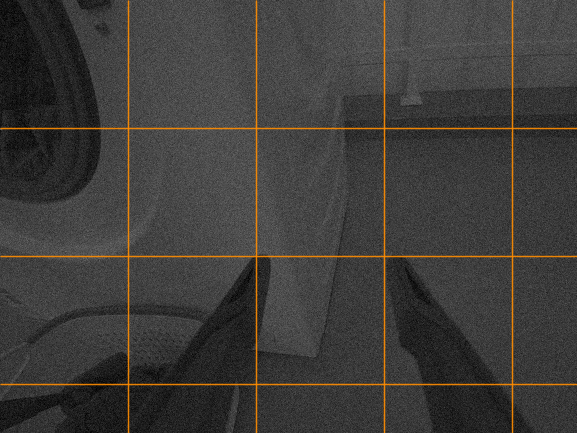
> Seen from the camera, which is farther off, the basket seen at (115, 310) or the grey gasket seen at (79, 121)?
basket
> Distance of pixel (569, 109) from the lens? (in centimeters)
81.5
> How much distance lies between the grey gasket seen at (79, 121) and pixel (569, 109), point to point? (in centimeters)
117.0
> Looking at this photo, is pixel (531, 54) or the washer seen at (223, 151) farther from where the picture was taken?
pixel (531, 54)
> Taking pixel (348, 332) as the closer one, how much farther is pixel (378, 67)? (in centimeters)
53.2
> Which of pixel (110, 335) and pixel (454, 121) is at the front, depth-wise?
pixel (110, 335)
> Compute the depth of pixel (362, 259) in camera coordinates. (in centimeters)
59.8
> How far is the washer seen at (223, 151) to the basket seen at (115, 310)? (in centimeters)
30.4
